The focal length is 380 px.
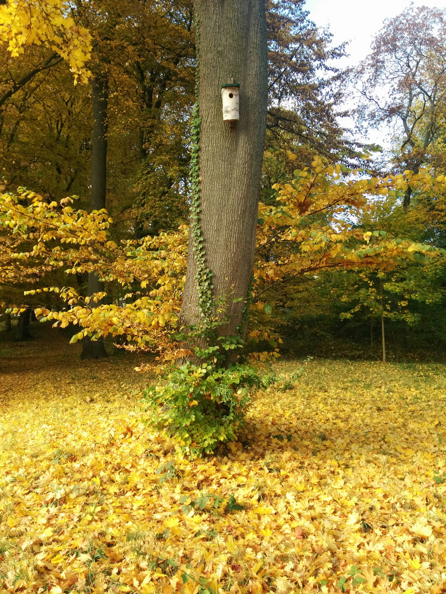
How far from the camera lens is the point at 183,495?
3.13 metres

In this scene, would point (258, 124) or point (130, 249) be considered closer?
point (258, 124)

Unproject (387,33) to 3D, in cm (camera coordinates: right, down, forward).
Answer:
(828, -1322, 1903)

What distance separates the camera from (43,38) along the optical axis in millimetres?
4402

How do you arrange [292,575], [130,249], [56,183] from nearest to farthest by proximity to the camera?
[292,575], [130,249], [56,183]

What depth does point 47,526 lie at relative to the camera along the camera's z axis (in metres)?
2.64

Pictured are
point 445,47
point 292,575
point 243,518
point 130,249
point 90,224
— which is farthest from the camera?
point 445,47

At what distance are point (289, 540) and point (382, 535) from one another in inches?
26.3

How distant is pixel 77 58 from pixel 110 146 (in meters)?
11.9

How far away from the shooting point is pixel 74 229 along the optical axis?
4.24 m

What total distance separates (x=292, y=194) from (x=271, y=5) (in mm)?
11571

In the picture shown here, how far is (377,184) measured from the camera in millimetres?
4227

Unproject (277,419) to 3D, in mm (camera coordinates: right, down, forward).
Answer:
(804, 1805, 5562)

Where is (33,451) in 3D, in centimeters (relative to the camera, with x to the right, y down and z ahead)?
(-212, 173, 424)

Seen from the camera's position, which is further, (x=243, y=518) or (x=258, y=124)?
(x=258, y=124)

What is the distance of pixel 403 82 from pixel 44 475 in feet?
72.0

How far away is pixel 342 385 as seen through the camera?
30.9ft

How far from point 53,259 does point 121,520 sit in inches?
121

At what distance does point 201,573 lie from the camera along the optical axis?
2221mm

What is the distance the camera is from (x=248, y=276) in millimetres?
4062

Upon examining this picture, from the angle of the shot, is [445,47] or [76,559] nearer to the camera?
[76,559]

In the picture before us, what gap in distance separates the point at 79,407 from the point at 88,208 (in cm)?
875

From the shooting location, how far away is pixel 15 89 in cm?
1095
